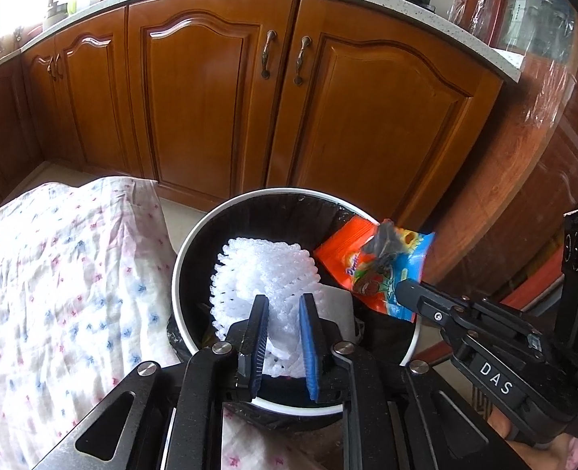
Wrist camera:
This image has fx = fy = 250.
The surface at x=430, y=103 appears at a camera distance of 38.2 cm.
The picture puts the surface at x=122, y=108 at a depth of 54.3 cm.
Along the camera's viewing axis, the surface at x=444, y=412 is 4.6 cm out.
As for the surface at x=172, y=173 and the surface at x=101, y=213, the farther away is the surface at x=172, y=173.
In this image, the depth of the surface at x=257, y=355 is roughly 7.7 cm.
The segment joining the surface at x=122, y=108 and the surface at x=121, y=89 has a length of 6.4 cm.
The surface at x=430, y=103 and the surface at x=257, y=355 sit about 51.8 cm from each other.
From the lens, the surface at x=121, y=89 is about 49.5 cm away.
